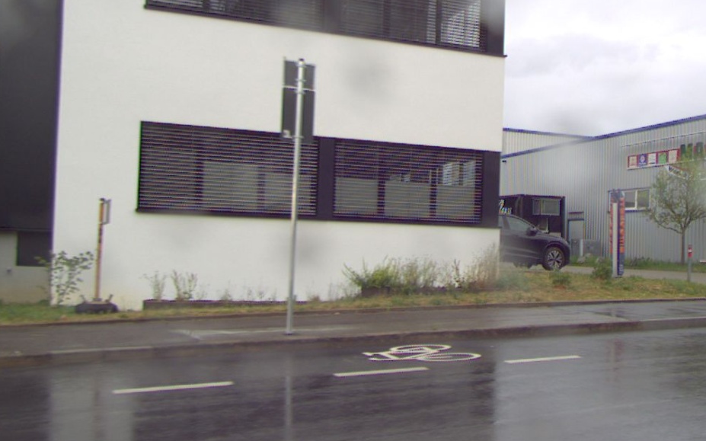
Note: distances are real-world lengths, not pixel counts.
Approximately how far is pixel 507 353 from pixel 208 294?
6.17 meters

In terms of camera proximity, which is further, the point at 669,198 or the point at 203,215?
the point at 669,198

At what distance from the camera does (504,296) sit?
40.9ft

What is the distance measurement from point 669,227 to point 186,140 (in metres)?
24.1

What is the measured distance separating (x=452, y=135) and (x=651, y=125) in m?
20.3

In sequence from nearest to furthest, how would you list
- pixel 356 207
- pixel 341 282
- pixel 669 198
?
pixel 341 282, pixel 356 207, pixel 669 198

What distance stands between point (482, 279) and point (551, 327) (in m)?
4.02

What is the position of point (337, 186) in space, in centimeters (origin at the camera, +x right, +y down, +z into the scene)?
(-30, -66, 1568)

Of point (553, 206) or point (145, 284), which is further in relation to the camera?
point (553, 206)

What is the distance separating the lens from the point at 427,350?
27.2 feet

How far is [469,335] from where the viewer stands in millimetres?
9510

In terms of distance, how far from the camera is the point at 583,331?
10185 mm

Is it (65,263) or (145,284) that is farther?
(145,284)

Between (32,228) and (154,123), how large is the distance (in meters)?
2.94

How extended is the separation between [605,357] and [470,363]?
3.47 m

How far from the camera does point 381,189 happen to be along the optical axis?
16.0m

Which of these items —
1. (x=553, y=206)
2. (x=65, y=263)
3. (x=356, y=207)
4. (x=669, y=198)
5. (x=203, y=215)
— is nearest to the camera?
(x=65, y=263)

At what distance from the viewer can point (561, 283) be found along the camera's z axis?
14219 millimetres

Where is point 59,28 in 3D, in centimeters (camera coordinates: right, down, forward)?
(-528, -333, 1378)

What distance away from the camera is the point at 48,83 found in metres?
14.1

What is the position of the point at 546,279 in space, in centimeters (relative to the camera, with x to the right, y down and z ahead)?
(396, 115, 1517)

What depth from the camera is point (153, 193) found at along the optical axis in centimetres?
1453

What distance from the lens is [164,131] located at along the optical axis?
14610 millimetres
